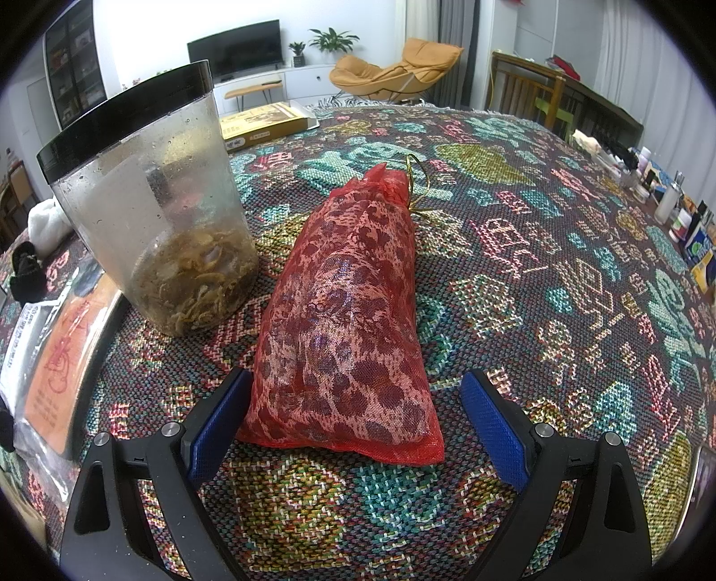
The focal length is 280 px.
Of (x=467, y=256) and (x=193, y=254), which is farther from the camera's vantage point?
(x=467, y=256)

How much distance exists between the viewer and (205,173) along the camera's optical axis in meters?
0.088

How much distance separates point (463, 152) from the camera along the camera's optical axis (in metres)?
0.259

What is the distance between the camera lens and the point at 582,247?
17.0 cm

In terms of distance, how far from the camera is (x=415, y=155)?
0.798ft

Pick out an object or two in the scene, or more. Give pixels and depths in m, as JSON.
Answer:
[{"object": "jar", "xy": [152, 215], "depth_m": 0.078}, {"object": "red bag", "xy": [349, 322], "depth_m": 0.073}]

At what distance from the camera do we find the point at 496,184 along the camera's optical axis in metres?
0.217

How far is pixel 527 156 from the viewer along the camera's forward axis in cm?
27.5

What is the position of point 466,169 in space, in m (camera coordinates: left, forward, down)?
(-0.108, 0.231, -0.123)

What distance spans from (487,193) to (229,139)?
28.0 cm

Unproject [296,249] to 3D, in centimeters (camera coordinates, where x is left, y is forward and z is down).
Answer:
(2.2, 10.3, -1.8)

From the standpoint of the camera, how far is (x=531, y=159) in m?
0.268

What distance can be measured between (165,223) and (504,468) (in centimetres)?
14.3

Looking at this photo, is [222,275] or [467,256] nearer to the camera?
[222,275]

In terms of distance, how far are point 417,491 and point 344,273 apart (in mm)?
86

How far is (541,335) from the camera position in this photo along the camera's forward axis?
125mm

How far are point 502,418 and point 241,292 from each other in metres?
0.131
